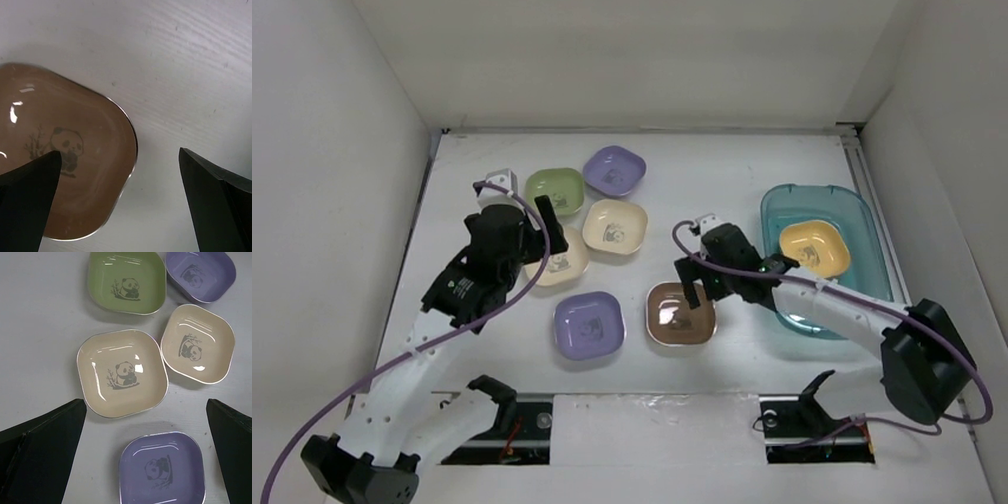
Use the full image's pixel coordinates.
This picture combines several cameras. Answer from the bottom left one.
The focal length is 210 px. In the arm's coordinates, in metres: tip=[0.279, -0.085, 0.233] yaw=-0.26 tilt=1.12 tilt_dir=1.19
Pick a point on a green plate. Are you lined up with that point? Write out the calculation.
Green plate: pixel (126, 280)
Spot straight below the gripper: (120, 415)
Error right in the picture ≈ 0.005 m
Error up in the picture ≈ 0.264 m
Picture right, in the arm's axes = (cos(yaw), sin(yaw)) = (cos(-0.26), sin(-0.26)) = (0.966, -0.257)
Picture up, in the arm's axes = (-sin(yaw), cos(yaw)) = (0.257, 0.966)
Move = error right × picture right + error up × picture up = 0.005 × (0.966, -0.257) + 0.264 × (0.257, 0.966) = (0.073, 0.254) m
Target = tip + move = (0.279, -0.085) + (0.073, 0.254) = (0.352, 0.169) m
Distance to move = √(0.073² + 0.254²) = 0.264 m
Lined up (within 0.02 m)? 0.264 ≥ 0.02, so no
